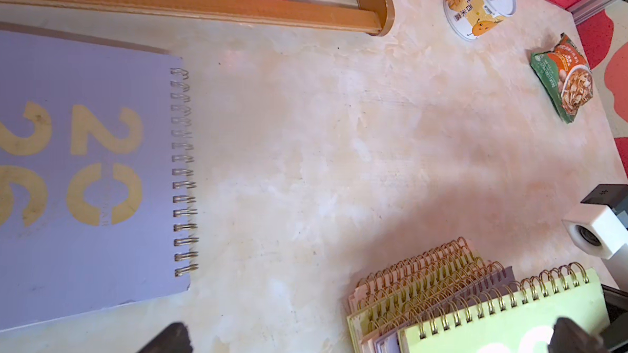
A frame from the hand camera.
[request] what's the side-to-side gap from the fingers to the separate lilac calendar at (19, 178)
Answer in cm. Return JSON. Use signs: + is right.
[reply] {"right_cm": -18.2}
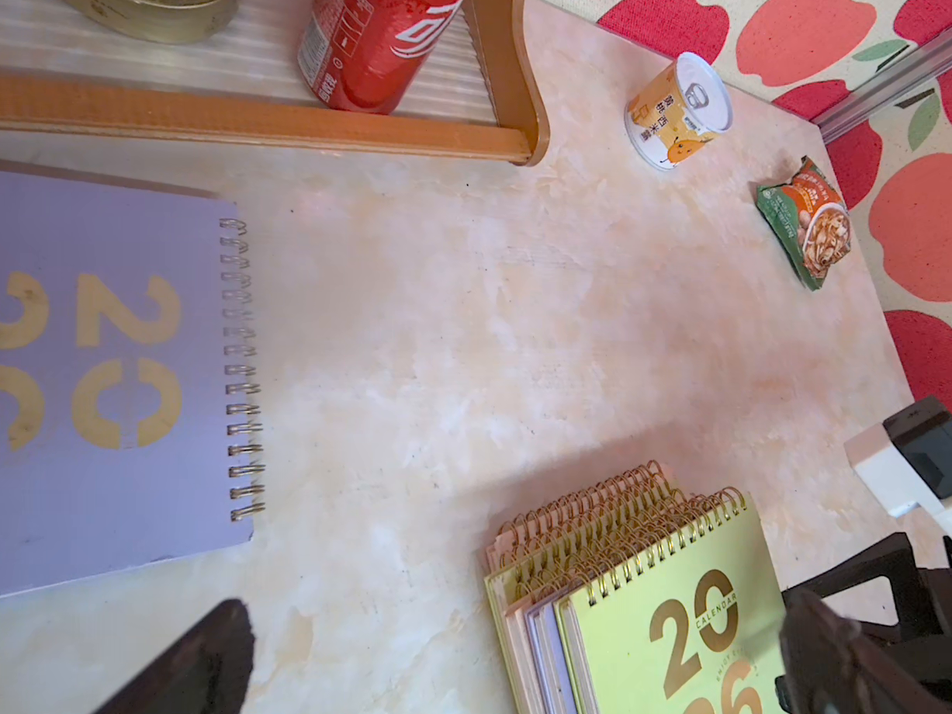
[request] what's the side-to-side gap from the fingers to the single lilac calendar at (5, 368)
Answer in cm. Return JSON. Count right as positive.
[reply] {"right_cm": -18.5}
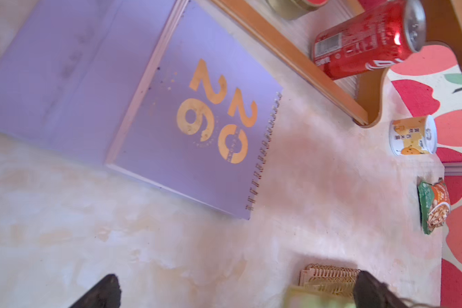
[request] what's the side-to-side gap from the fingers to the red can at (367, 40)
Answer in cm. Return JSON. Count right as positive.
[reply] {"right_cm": 15.1}
